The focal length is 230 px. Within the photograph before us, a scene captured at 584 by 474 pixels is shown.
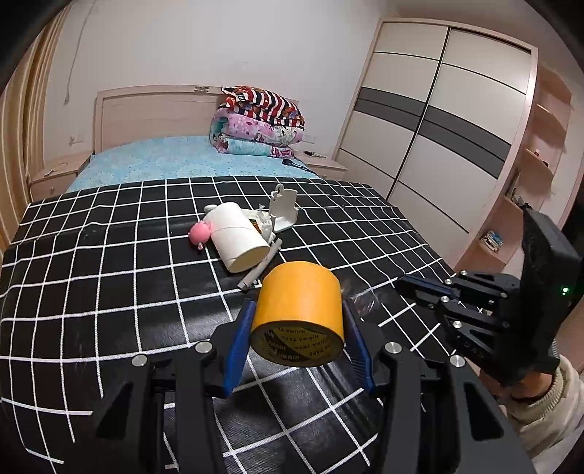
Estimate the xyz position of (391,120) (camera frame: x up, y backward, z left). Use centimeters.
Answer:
(119.0, -170.2, -86.7)

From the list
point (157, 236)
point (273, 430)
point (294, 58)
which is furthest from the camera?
point (294, 58)

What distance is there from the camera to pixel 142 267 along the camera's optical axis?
0.698ft

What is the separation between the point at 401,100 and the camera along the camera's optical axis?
155.3cm

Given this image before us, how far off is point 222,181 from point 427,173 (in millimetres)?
1721

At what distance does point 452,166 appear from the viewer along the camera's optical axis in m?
1.34

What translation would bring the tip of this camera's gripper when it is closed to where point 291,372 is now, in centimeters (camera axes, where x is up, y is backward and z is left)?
(-7.7, -5.2, 0.5)

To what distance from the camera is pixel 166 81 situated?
1.11 m

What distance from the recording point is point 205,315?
20.0 centimetres

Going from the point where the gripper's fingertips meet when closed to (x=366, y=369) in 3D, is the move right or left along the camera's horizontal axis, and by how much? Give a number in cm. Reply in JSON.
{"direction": "right", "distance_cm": 2.4}

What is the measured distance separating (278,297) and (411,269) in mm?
346

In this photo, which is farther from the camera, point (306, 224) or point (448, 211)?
point (448, 211)

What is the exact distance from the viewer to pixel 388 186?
1.88 m

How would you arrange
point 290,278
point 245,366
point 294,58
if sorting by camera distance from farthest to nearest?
point 294,58, point 245,366, point 290,278

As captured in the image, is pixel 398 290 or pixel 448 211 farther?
pixel 448 211

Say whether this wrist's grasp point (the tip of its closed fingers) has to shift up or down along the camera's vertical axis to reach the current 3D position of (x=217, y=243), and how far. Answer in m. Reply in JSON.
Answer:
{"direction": "up", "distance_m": 0.042}

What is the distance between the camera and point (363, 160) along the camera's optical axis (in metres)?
2.07

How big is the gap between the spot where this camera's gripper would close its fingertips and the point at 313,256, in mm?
194

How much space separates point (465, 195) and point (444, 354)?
158.6 centimetres

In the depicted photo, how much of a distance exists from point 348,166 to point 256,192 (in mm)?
2070

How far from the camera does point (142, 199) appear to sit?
0.997ft

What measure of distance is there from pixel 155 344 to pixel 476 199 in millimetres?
1835

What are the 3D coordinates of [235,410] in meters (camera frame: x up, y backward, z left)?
(-0.129, -0.140, 0.050)

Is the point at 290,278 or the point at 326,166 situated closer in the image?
the point at 290,278

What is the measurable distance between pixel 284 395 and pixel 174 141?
178.4cm

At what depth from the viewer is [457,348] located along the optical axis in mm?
116

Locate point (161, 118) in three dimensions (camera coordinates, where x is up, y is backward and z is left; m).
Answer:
(1.015, -1.288, 1.067)
